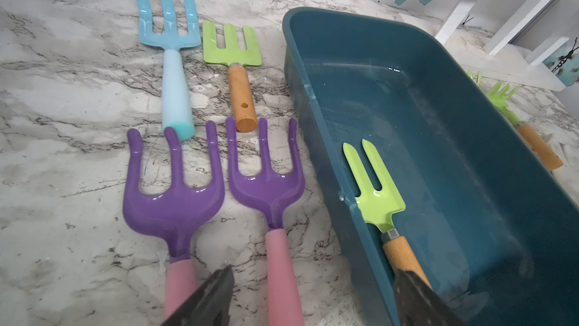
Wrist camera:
[INFO] the hand rake seen at (176, 100) offset left or right of the fingertips: 0.124 metres left
[INFO] end effector approach distance the hand rake seen at (176, 100): 0.139 metres
[INFO] sideways move to the dark teal storage box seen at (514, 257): 0.223 metres right
[INFO] forward distance from the jaw tips along the tool axis to the dark teal storage box: 0.106 metres
